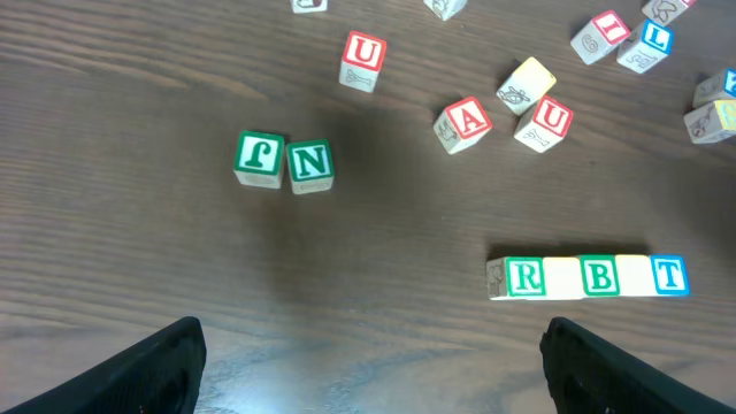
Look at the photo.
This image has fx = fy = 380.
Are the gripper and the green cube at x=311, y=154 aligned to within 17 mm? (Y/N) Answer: N
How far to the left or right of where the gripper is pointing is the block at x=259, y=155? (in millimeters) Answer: 75 left
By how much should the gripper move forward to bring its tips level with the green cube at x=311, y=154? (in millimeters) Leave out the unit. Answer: 179
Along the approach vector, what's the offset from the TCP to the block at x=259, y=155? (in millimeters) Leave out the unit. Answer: 173
